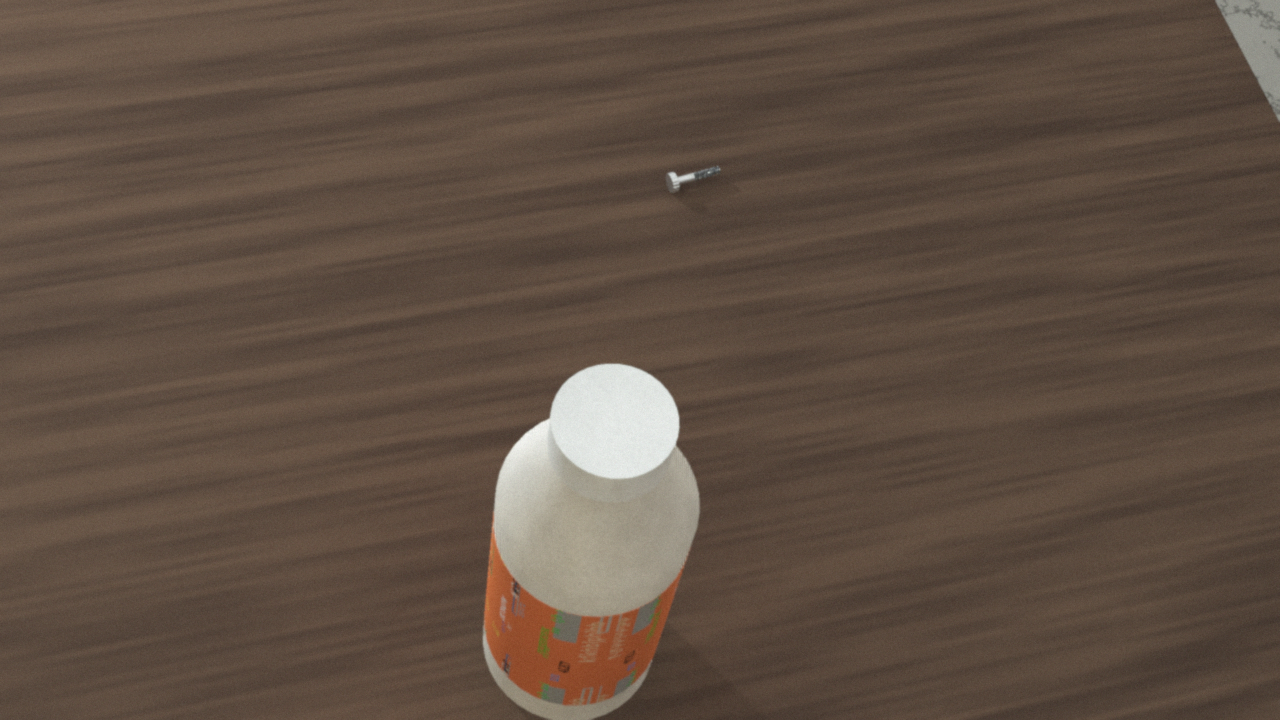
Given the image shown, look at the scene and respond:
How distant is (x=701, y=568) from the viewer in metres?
0.540

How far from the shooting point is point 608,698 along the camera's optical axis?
50.0 centimetres

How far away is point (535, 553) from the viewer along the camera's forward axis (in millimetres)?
424

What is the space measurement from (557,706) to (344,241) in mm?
181

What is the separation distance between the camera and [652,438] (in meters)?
0.399

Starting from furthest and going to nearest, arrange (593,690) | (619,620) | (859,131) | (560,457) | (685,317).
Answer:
(859,131), (685,317), (593,690), (619,620), (560,457)

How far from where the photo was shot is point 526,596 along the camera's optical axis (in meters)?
0.442

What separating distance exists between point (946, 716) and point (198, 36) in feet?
1.149

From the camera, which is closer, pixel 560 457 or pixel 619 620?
pixel 560 457

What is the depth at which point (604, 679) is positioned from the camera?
0.482 m

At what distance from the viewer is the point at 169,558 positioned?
0.522m

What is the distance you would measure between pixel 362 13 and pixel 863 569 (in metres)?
0.273

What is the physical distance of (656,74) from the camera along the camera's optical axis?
635mm

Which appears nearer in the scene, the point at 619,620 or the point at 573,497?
the point at 573,497

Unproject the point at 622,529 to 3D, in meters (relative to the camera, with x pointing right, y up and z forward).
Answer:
(-0.004, -0.041, 0.414)

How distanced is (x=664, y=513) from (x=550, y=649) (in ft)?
0.215

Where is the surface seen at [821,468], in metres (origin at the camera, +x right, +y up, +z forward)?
(0.059, -0.035, 0.562)
